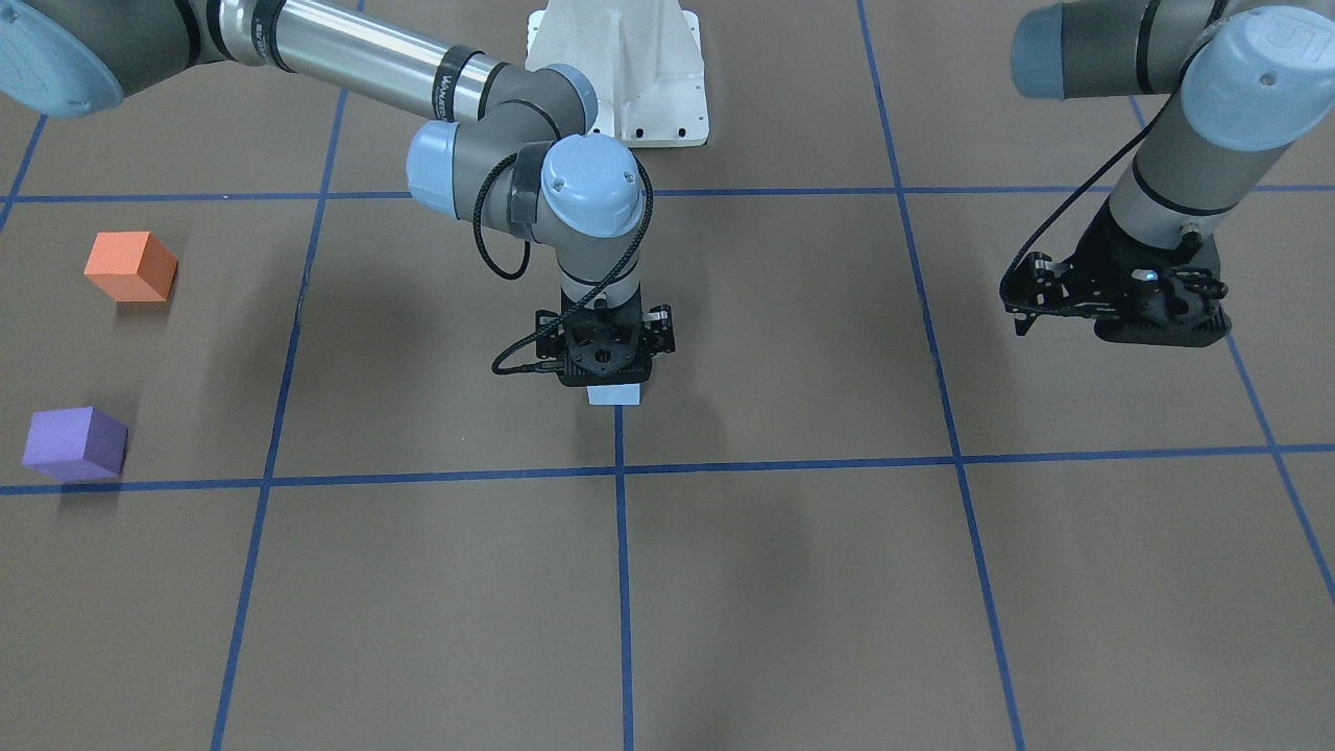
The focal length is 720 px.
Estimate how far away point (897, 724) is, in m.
0.736
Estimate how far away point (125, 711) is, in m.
0.710
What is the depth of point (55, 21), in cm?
57.0
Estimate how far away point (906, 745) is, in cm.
72.9
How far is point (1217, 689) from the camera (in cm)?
76.4
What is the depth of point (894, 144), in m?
1.059
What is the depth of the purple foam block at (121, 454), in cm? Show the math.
Actual size ≈ 5.7 cm
Opposite edges: (115, 478), (127, 429)
Size in the image = √((127 - 115)² + (478 - 429)²) = 50 px
Depth = focal length · actual size / size in the image = 720 · 5.7 / 50 = 82.1 cm
